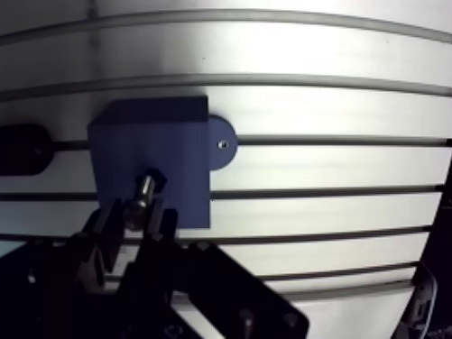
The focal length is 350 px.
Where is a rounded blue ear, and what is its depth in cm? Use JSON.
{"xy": [222, 133], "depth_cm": 26.4}
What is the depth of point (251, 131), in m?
0.27
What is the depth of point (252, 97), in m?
0.26
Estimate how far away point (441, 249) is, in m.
1.54
